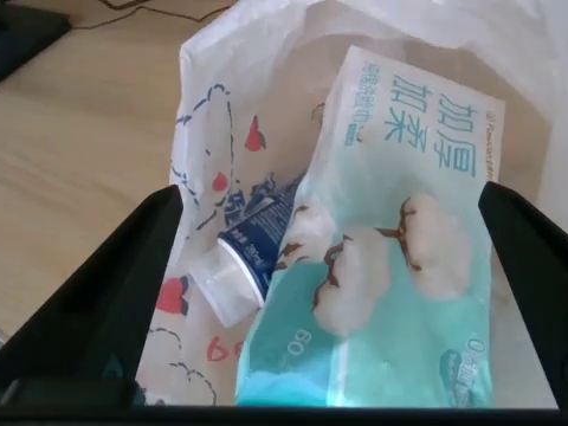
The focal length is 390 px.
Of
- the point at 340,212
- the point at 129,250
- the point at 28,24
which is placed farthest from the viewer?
the point at 28,24

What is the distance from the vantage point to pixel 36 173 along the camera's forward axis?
36.5 cm

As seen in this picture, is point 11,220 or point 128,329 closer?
point 128,329

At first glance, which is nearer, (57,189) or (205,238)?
(205,238)

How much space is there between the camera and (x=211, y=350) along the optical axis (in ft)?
0.630

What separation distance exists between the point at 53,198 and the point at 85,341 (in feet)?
1.039

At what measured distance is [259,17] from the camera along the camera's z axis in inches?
6.42

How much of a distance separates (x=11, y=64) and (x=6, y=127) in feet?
0.404

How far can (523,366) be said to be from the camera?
17.4cm

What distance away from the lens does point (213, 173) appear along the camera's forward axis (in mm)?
183

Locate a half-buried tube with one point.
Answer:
[250, 247]

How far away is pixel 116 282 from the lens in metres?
0.084

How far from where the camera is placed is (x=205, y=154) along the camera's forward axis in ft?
0.573

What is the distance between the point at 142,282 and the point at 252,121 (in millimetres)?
121

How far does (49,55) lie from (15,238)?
0.938ft

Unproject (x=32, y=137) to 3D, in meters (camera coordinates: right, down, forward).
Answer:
(-0.254, -0.076, 0.400)

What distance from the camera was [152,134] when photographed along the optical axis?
35.6 centimetres

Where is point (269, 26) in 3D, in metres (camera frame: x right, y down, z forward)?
(-0.006, -0.081, 0.168)
